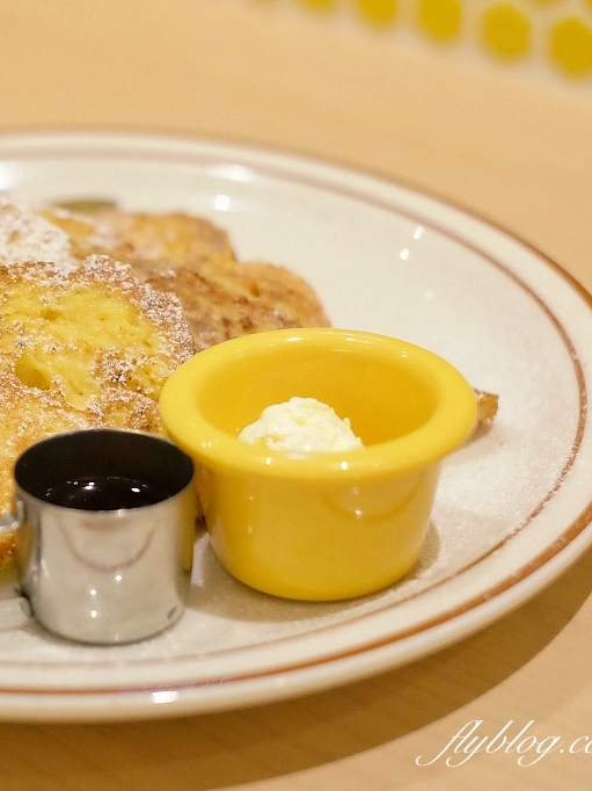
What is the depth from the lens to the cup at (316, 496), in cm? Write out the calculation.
Opposite edges: (163, 426), (474, 426)
Physical size across the line of sight ≈ 6.9 cm
Apparent size = 474 - 163 = 311 px
Focal length ≈ 1750 px
Distance = focal length × physical size / apparent size = 1750 × 6.9 / 311 = 38.8 cm
